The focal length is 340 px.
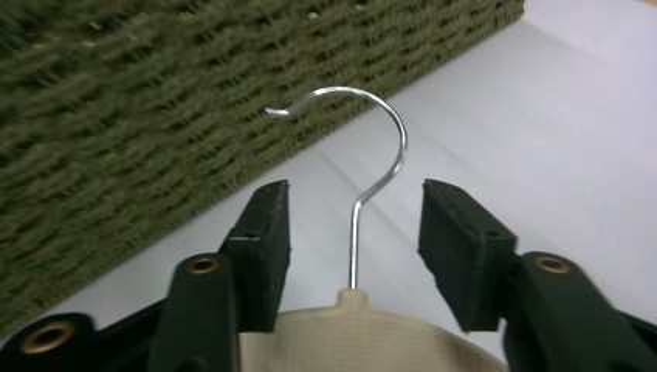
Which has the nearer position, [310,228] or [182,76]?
[182,76]

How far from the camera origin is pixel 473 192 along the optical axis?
16.9 centimetres

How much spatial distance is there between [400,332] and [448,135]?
5.56 inches

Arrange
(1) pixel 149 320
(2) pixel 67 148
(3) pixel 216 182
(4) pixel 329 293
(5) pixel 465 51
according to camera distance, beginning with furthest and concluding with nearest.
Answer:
(5) pixel 465 51, (3) pixel 216 182, (4) pixel 329 293, (2) pixel 67 148, (1) pixel 149 320

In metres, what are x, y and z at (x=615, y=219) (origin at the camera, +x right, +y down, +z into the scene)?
(0.131, 0.015, 0.152)

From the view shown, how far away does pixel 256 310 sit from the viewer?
73mm

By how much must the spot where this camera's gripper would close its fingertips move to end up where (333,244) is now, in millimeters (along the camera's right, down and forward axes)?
(-6, 22, 53)

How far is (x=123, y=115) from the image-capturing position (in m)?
0.13

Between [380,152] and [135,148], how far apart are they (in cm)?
12.1

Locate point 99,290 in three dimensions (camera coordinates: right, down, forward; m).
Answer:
(-0.115, 0.053, 0.169)

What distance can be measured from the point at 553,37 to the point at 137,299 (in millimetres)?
297

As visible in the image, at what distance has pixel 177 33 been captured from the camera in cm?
11.8

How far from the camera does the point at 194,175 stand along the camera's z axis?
0.536 feet

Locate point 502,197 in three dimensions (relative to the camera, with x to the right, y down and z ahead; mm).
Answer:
(87, 6, 166)

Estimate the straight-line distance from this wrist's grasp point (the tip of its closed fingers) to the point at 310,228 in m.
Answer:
0.06

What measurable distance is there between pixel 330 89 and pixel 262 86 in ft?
0.13

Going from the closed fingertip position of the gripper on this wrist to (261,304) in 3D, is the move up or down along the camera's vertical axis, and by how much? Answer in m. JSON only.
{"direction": "down", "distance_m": 0.019}

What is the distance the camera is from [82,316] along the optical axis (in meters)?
0.06

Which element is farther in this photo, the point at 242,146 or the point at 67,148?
the point at 242,146

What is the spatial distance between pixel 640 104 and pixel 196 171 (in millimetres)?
241

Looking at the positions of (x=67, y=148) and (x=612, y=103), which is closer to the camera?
(x=67, y=148)

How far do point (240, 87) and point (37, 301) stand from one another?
14.0 centimetres

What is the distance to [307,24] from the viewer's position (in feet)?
0.48

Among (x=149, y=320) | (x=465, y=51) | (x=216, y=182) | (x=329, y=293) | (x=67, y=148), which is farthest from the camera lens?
(x=465, y=51)

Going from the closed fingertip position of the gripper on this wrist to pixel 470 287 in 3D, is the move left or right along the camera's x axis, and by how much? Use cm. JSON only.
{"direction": "right", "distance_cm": 2.2}

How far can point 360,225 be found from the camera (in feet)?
0.55

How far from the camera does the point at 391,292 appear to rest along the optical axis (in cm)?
14.8
